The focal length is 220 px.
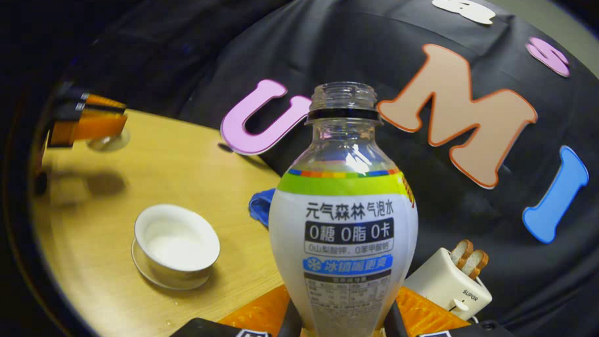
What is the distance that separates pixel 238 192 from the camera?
1.549 feet

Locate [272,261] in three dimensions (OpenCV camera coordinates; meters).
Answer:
(-0.050, 0.165, 0.306)

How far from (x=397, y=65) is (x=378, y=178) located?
0.61 meters

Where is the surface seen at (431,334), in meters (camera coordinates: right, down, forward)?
(0.049, 0.077, 0.047)

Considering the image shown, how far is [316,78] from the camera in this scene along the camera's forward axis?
26.35 inches

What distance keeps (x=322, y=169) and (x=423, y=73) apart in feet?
1.83

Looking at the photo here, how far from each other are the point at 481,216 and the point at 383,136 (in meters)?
0.37

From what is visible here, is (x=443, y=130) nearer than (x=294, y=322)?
No

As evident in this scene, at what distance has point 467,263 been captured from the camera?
0.27 m

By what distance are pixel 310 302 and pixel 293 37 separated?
3.016 feet

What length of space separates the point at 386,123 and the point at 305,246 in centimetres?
53.7

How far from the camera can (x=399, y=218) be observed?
0.06 m

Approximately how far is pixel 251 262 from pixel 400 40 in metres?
0.75

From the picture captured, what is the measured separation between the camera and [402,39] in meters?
0.49

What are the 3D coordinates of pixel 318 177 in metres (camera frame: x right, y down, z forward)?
(0.006, 0.003, 0.066)

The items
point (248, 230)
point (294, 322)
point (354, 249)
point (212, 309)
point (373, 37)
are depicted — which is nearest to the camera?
point (354, 249)

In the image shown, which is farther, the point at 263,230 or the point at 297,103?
the point at 297,103

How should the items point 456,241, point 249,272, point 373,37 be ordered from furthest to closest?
point 373,37 → point 456,241 → point 249,272

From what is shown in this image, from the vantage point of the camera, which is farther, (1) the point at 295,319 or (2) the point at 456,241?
(2) the point at 456,241

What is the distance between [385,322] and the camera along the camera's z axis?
0.07 meters

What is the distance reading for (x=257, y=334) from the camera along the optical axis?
0.06 meters

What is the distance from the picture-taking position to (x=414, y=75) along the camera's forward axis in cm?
47.1

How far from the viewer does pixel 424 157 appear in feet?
1.54
